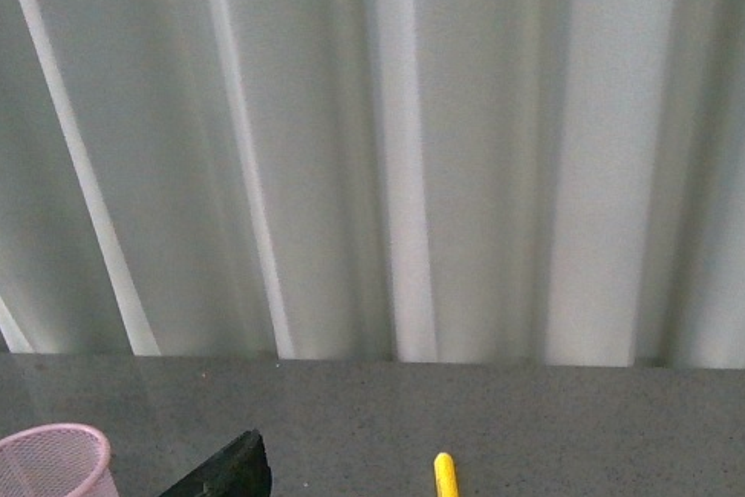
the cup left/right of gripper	left
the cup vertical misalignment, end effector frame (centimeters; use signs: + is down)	23.9
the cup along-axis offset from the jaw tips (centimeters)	21.4
